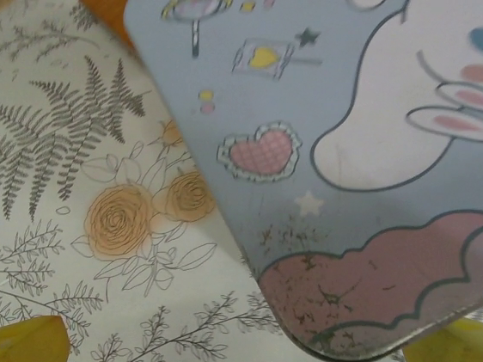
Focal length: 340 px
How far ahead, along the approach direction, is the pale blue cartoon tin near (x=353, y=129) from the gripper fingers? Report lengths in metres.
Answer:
0.006 m
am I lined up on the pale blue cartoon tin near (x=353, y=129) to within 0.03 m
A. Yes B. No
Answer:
B. No
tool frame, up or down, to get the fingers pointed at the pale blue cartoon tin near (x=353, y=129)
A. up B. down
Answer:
A. up
